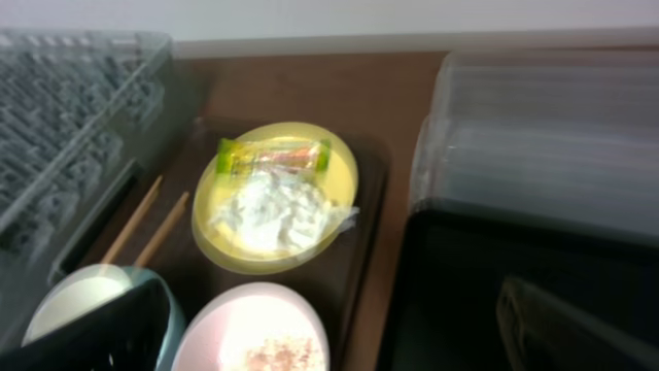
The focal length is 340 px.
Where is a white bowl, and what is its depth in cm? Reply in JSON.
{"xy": [259, 309], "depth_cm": 28.0}
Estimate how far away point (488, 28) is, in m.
0.505
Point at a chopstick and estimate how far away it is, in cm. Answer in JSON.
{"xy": [177, 210], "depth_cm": 39.4}
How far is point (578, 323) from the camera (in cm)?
6.6
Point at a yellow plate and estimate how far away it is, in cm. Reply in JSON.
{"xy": [218, 243], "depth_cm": 34.8}
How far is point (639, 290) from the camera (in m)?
0.274
